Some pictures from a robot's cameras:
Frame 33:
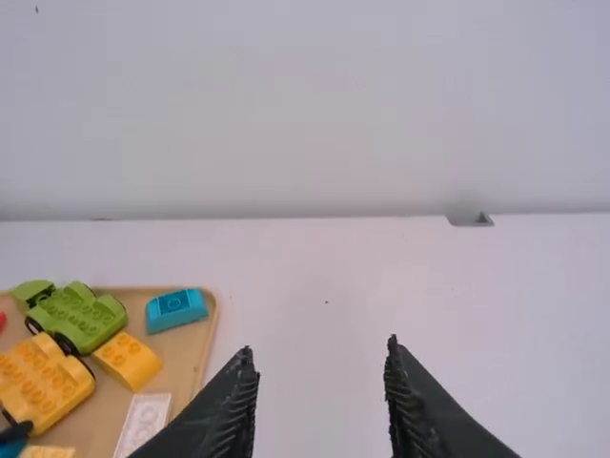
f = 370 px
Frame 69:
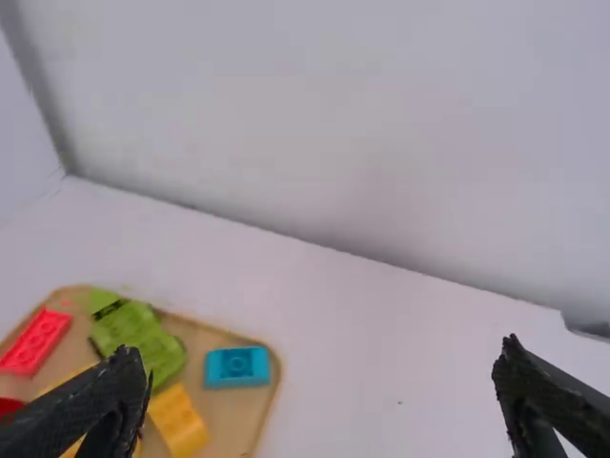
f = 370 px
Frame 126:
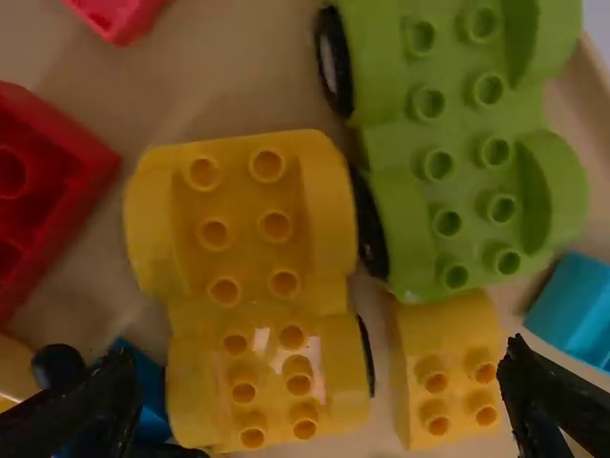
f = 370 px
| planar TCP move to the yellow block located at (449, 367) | right by 1.7 inches; down by 0.7 inches |
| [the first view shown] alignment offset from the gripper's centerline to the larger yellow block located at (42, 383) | left by 9.0 inches; down by 7.0 inches |
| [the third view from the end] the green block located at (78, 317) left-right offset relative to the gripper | left by 9.4 inches |
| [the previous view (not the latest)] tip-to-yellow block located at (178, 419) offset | left by 4.5 inches; down by 8.2 inches; forward by 5.6 inches |
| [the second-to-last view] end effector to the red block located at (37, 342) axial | 8.1 inches |
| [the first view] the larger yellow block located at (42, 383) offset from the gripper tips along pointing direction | 6.0 inches |
